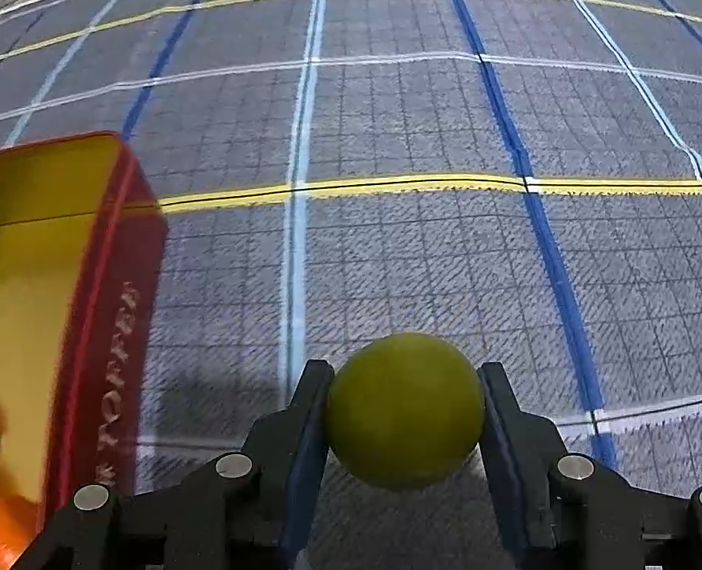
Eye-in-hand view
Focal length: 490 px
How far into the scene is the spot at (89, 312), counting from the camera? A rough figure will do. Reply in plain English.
The spot at (89, 312) lies at roughly 13 centimeters from the camera.
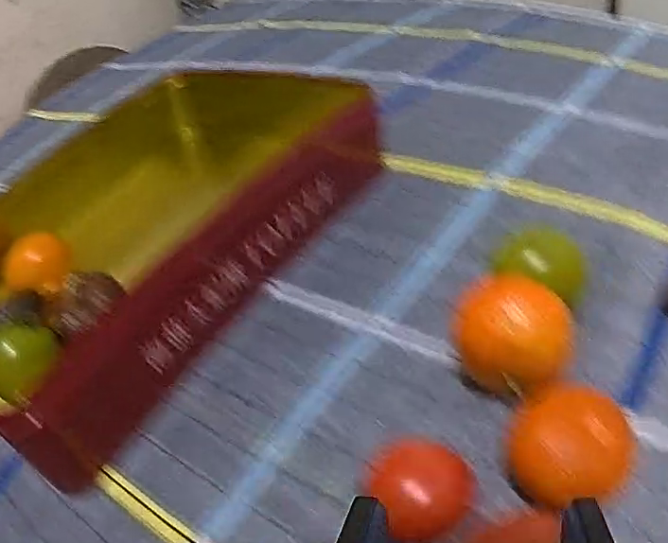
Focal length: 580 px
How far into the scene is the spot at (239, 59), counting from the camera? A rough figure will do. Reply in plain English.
The spot at (239, 59) lies at roughly 53 centimeters from the camera.
